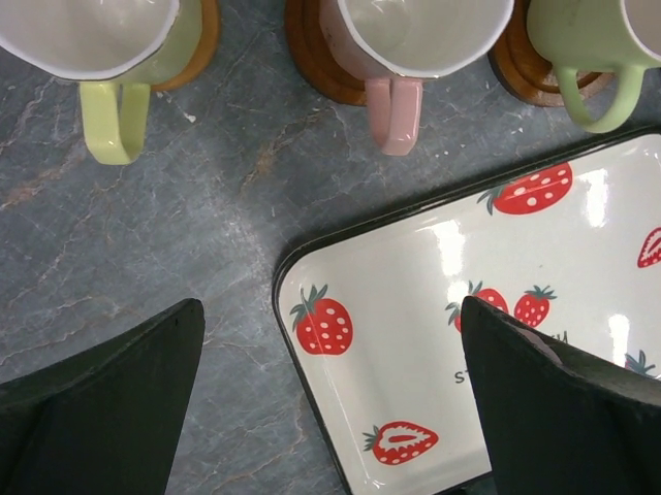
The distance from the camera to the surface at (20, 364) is 33.4 centimetres.
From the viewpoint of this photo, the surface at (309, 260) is 33.1 centimetres away.
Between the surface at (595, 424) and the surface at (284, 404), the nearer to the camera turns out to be the surface at (595, 424).
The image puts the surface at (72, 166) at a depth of 30.2 centimetres.
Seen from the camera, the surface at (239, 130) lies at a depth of 31.0 centimetres.
